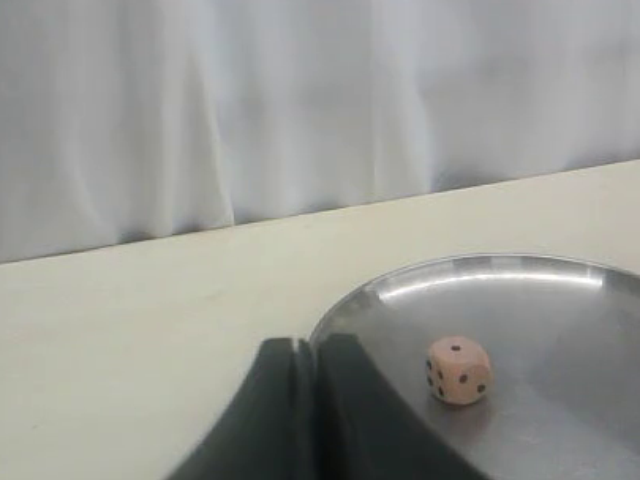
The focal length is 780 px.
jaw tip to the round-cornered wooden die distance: 0.321 m.
